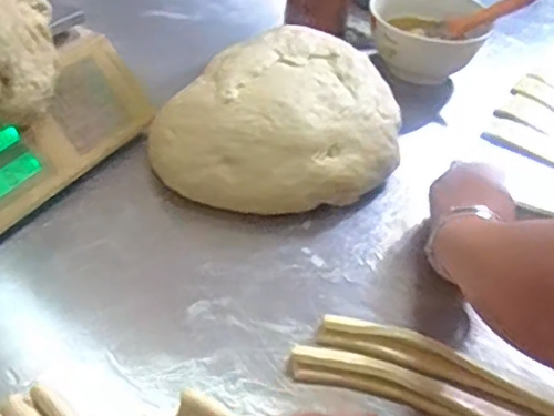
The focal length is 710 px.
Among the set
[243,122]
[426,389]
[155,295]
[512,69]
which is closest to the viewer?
[426,389]

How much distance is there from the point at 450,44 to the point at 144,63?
1.329ft

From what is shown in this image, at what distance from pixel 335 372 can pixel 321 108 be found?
0.259 metres

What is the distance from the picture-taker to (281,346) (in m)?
0.566

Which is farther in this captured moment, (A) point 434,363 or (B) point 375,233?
(B) point 375,233

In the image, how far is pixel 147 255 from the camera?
0.621 meters

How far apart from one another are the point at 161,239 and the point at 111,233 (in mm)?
45

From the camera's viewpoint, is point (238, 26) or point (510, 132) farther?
point (238, 26)

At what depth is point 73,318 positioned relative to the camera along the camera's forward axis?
0.560m

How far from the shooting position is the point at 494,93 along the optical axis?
0.889 meters

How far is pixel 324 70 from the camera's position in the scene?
714mm

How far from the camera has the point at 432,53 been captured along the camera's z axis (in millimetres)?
852

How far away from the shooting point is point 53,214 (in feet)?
2.164

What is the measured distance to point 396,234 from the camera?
2.221 feet

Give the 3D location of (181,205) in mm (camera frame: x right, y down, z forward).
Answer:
(-91, -2, 676)

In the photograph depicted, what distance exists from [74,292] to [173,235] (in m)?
0.104

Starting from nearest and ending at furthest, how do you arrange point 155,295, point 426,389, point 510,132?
1. point 426,389
2. point 155,295
3. point 510,132

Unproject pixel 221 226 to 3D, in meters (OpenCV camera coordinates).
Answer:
(-0.052, 0.017, 0.658)

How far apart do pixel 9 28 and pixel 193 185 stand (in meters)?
0.204

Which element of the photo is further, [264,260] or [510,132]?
[510,132]

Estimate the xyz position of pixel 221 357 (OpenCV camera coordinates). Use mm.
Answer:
(-43, 115, 548)

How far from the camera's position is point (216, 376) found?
536mm

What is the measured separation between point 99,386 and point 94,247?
14.7 centimetres
